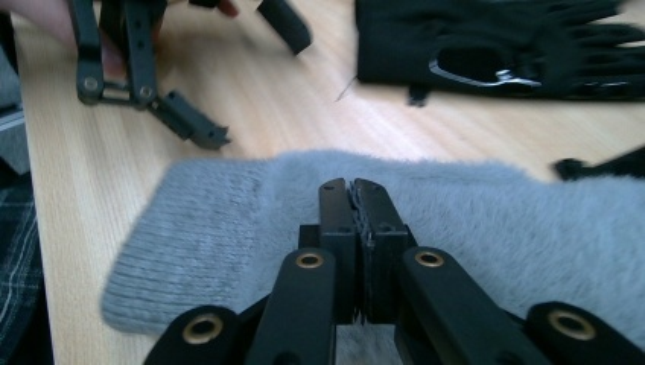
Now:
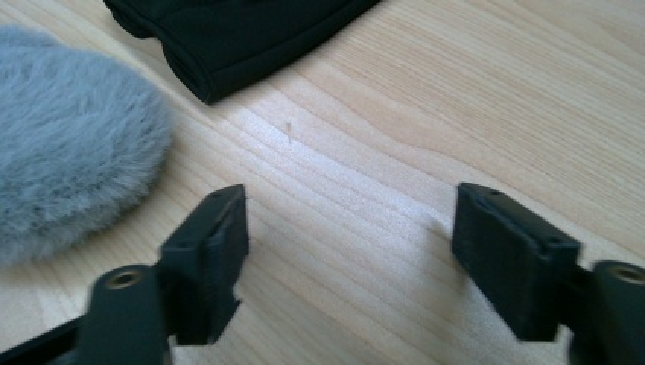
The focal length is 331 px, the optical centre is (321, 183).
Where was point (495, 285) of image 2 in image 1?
on the gripper
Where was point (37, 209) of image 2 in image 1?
out of view
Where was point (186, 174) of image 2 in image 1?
out of view
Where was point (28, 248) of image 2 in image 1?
out of view
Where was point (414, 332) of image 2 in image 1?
out of view
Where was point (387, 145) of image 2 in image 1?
out of view
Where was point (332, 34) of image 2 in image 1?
out of view
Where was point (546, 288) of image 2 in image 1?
on the gripper
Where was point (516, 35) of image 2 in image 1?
out of view
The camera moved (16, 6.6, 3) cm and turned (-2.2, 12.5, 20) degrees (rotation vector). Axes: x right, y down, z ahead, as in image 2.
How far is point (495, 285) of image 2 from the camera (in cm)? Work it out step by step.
Match in image 1: it moves with the camera, so can't triangulate
Depth ≈ 7.6 cm
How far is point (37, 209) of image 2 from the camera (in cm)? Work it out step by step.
Match in image 1: out of view, so can't triangulate
Depth ≈ 8.5 cm
